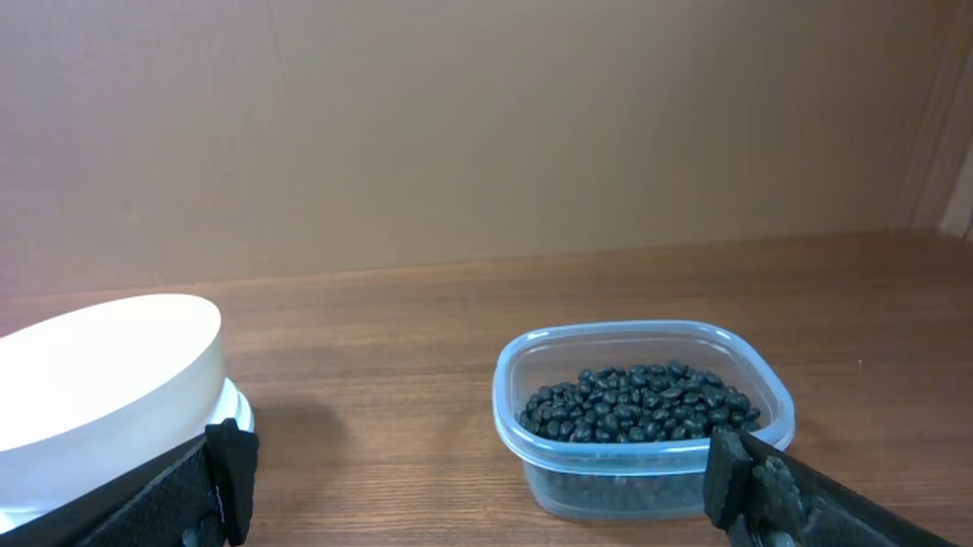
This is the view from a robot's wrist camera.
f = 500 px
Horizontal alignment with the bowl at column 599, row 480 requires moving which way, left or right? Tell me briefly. Right, that's it.
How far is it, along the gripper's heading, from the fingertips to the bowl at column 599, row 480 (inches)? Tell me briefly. 4.6 inches.
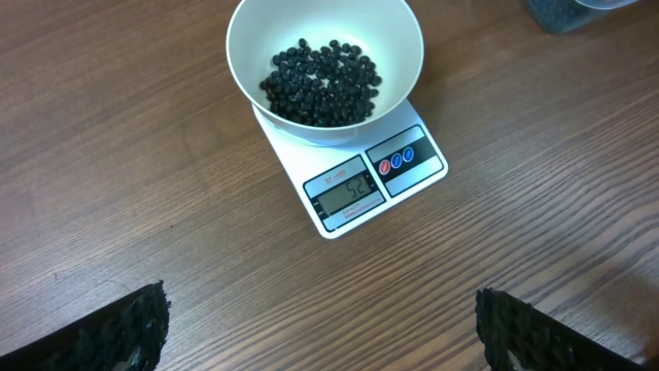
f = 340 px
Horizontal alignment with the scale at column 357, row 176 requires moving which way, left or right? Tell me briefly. Right, that's it.
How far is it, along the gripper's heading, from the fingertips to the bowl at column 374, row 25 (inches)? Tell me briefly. 11.7 inches.
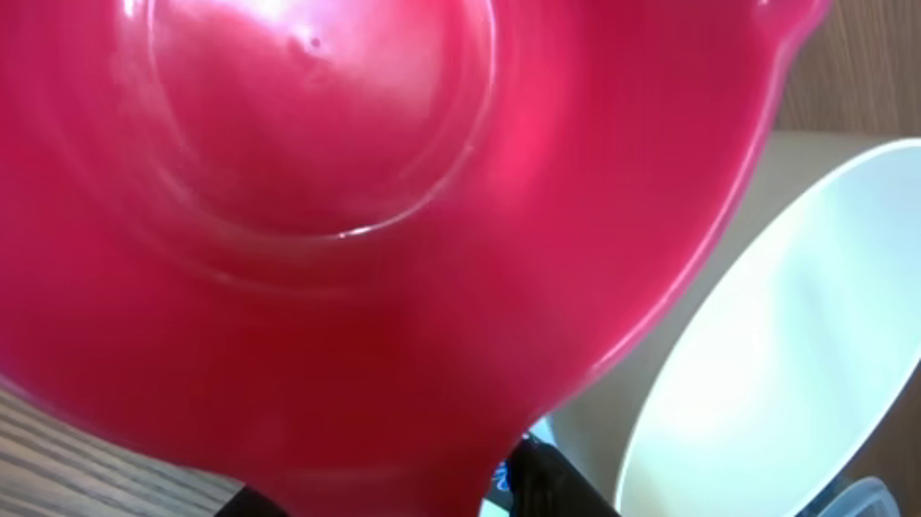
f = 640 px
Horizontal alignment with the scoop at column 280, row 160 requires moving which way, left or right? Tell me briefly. Left, that's it.
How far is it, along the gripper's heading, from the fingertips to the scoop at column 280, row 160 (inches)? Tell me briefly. 1.1 inches.
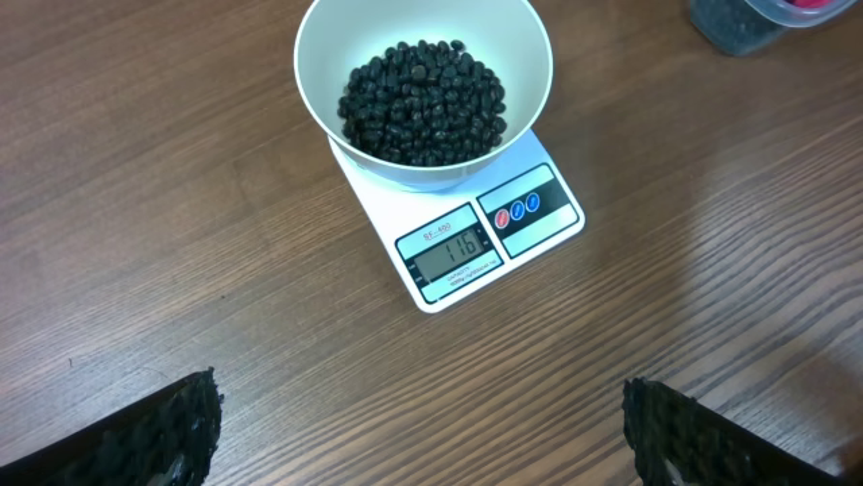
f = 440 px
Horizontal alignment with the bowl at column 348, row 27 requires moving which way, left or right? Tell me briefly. Left, that's it.
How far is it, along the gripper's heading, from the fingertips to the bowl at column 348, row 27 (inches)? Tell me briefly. 11.2 inches.
